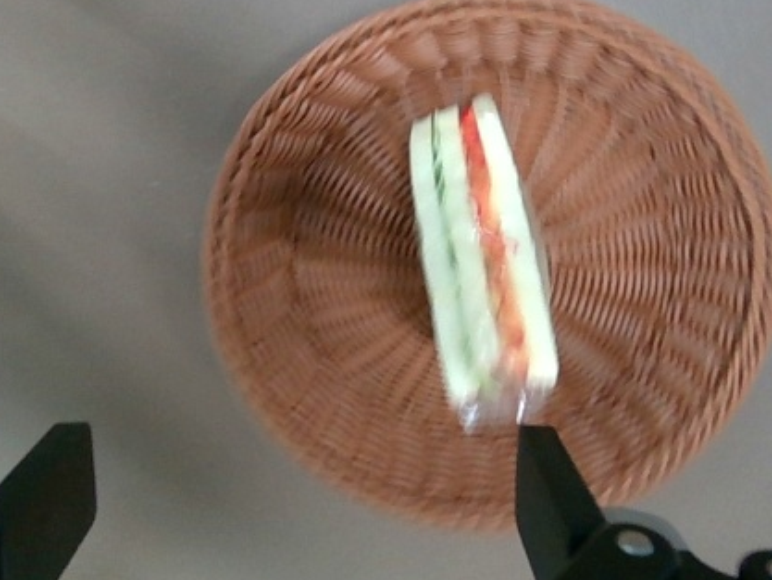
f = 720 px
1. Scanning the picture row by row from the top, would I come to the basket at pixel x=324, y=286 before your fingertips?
Yes
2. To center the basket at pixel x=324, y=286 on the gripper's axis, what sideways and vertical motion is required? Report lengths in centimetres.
left by 0.9, down by 3.7
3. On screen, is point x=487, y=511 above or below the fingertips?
Below
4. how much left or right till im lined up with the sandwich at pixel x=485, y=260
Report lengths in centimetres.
right by 6.7
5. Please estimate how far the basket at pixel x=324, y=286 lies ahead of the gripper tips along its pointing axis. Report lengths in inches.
9.9
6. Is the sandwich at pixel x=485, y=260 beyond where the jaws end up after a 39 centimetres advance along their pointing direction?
No
